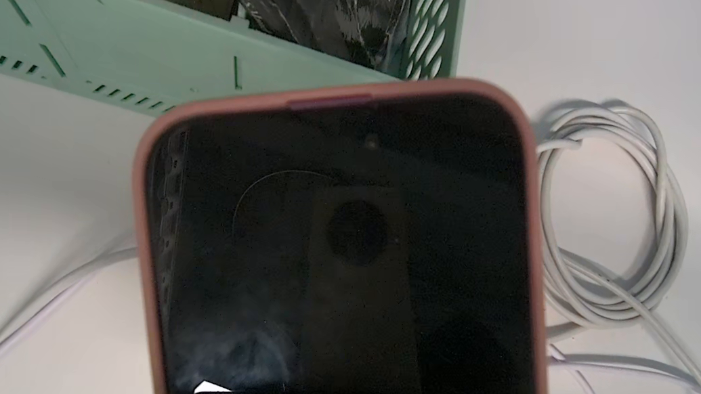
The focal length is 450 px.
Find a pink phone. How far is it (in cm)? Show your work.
Position in the image: (280, 286)
Edge pixels: (153, 374), (543, 353)
Apparent span = sqrt((543 - 153)^2 + (374 - 353)^2) = 391 px
Actual span ≈ 7.0 cm
Distance = focal length * actual span / apparent span = 450 * 7.0 / 391 = 8.1 cm
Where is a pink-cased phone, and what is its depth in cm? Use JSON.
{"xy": [361, 95], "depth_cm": 7.8}
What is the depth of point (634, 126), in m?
0.31
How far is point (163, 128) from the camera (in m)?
0.08
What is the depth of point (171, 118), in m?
0.08
